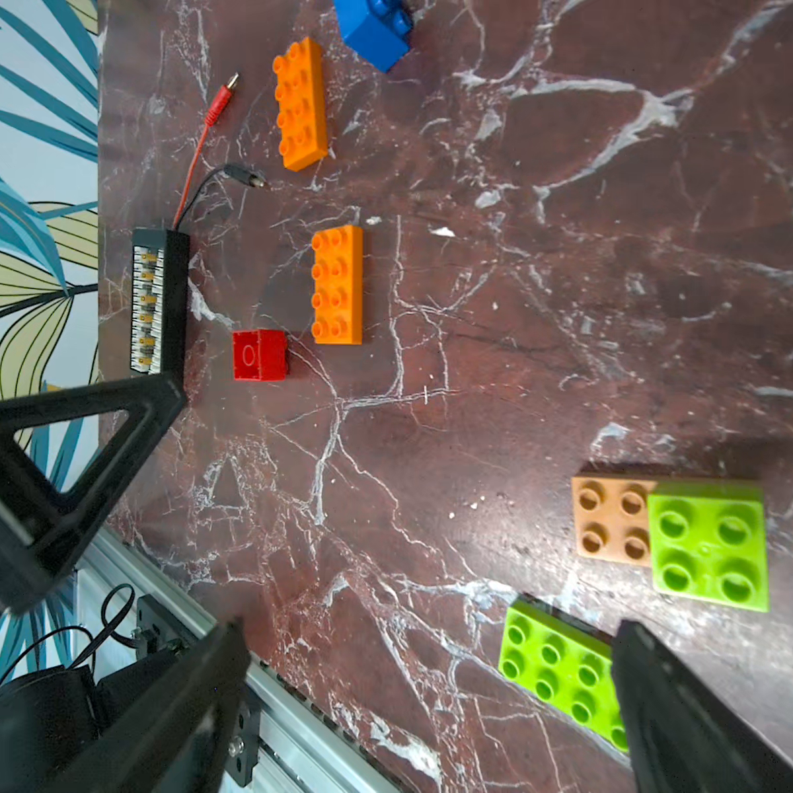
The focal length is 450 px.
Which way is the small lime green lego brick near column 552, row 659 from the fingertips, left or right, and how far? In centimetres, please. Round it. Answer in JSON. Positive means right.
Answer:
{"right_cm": 5}
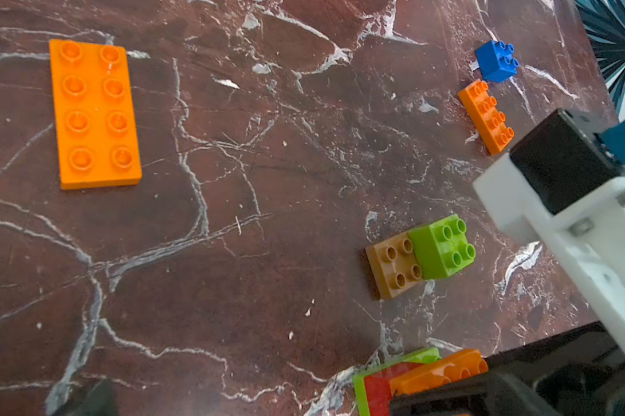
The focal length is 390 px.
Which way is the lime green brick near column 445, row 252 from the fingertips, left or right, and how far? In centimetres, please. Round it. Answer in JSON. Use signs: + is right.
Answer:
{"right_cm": 9}
